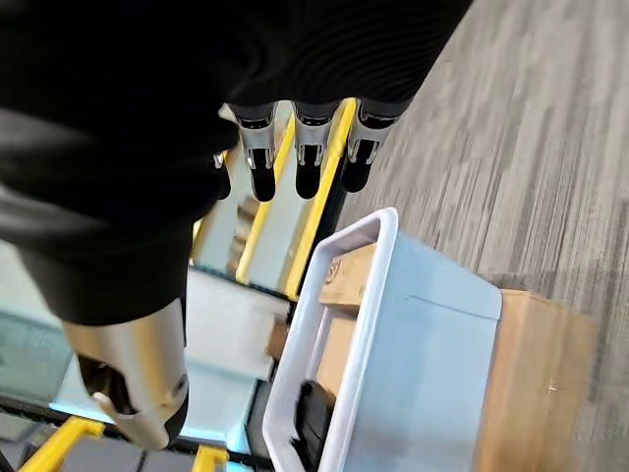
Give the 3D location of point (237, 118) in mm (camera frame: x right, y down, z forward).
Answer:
(-26, -54, 128)

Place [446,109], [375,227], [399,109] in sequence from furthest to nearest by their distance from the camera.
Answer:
1. [446,109]
2. [375,227]
3. [399,109]

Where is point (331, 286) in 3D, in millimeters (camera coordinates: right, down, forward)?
(70, 79, 675)

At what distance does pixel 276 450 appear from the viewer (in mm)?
619

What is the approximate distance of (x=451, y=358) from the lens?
453 millimetres

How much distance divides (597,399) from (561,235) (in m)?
0.312

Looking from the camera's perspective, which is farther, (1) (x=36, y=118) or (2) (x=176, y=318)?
(2) (x=176, y=318)

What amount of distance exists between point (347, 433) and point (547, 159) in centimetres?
74.8

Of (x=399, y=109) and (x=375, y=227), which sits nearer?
(x=399, y=109)

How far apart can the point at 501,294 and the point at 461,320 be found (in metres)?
0.095

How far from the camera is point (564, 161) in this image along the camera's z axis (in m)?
0.673

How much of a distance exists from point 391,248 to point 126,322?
1.260ft

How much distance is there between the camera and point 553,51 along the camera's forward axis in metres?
0.796

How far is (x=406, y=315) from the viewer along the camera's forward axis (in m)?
0.432

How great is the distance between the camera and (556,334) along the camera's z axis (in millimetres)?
459

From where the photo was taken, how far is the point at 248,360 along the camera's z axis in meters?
1.893

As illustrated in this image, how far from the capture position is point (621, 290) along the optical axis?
1.654ft

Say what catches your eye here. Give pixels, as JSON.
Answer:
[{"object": "box", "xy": [413, 335]}]
